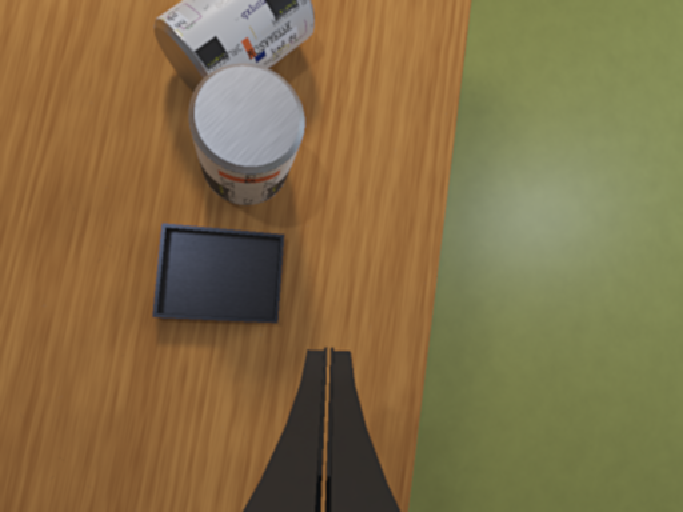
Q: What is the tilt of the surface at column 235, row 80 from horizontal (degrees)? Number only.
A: 0
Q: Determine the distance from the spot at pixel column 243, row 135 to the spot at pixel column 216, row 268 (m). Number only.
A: 0.134
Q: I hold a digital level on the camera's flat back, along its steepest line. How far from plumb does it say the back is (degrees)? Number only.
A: 76
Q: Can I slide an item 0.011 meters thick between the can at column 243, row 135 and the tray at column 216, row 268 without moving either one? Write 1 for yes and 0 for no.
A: 1
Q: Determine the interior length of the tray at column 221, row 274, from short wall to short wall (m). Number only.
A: 0.092
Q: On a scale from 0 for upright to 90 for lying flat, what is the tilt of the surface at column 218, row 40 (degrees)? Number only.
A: 68
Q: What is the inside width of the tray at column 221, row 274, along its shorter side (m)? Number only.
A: 0.069
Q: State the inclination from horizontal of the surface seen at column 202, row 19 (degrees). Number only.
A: 6
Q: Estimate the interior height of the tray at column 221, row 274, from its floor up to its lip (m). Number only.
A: 0.013
